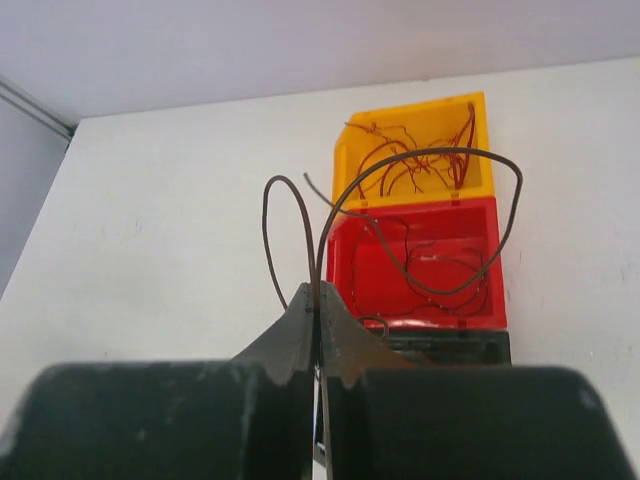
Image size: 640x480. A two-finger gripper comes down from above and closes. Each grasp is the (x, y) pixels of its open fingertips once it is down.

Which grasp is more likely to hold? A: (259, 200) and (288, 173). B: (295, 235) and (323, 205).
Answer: B

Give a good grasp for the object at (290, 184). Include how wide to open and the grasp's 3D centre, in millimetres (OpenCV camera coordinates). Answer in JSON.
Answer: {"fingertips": [[297, 227], [317, 207]], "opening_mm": 36, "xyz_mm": [-17, -35, 501]}

